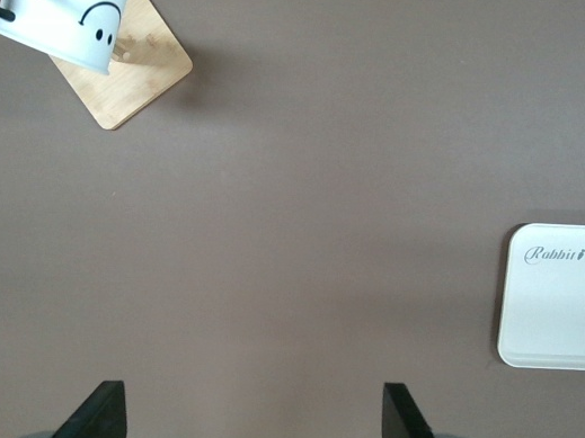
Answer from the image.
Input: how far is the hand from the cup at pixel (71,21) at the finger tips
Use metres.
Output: 0.327 metres
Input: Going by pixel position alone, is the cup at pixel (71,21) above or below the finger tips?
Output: above
